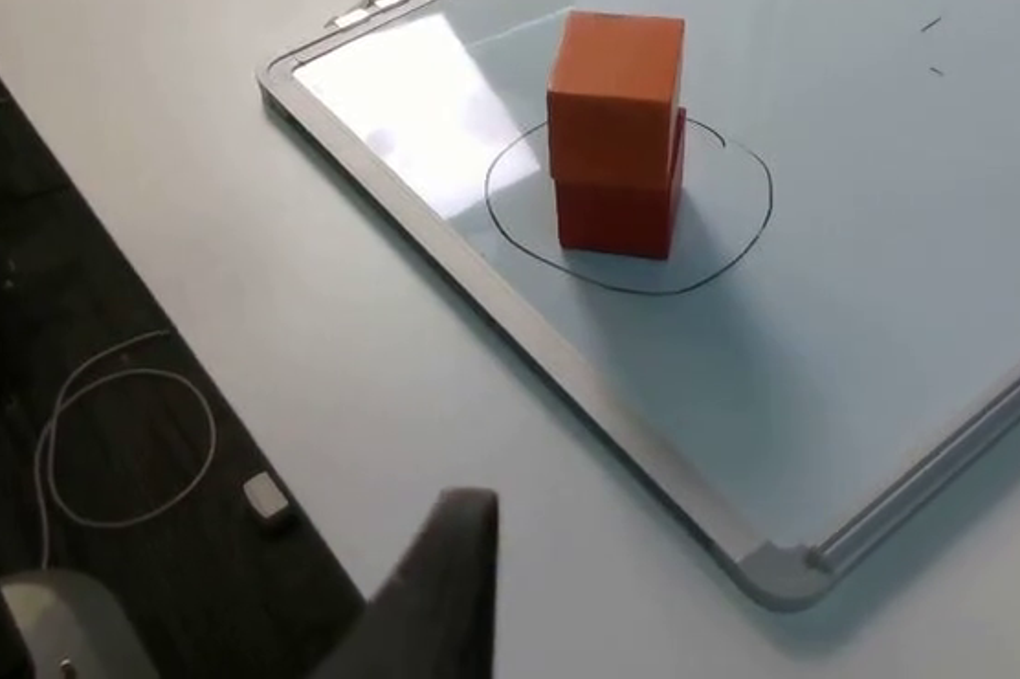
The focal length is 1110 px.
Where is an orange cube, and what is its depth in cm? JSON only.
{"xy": [615, 89], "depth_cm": 42.8}
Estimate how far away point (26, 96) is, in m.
0.605
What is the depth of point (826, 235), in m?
0.509
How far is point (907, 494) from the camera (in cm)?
42.4
